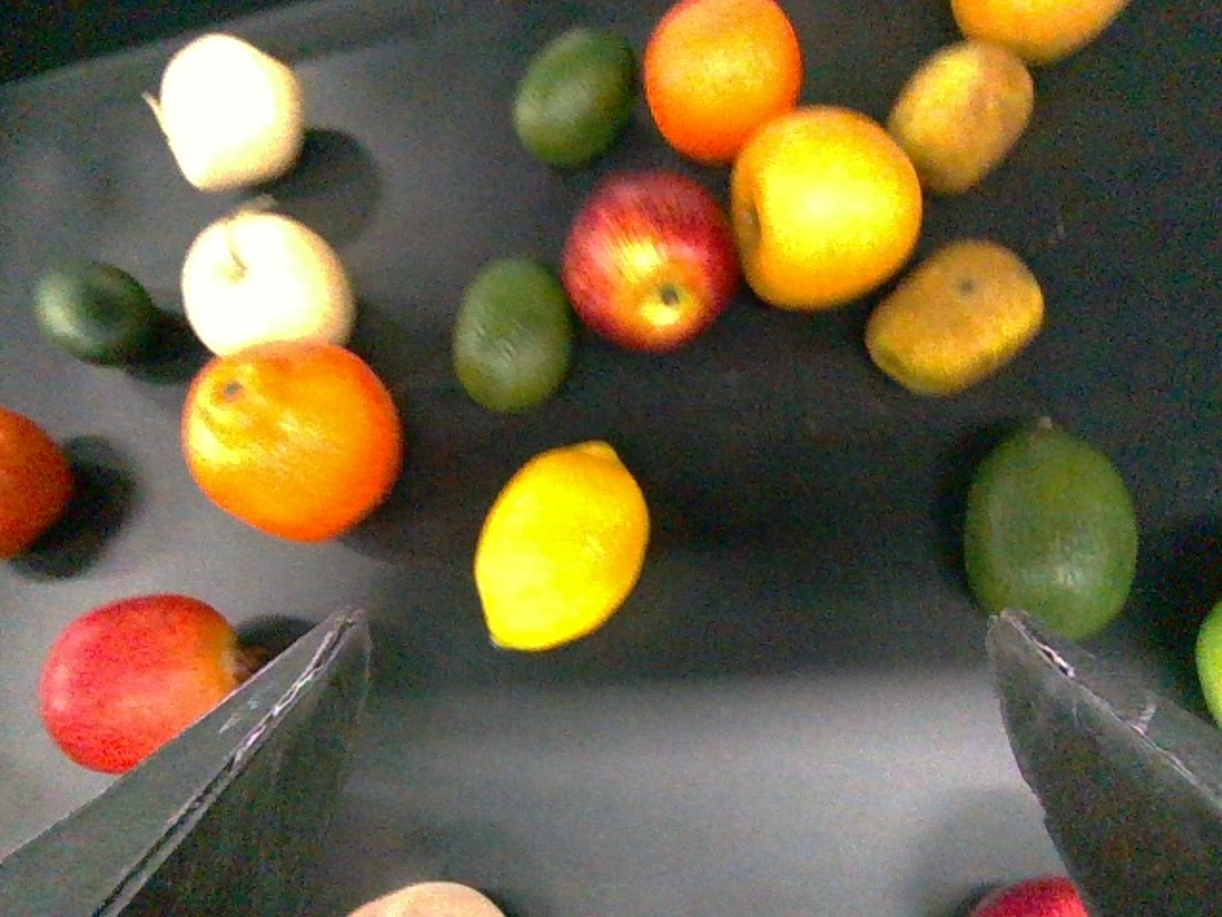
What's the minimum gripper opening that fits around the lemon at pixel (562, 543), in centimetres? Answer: It measures about 7.4 centimetres.
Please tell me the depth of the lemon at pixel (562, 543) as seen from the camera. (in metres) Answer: Approximately 0.299 metres.
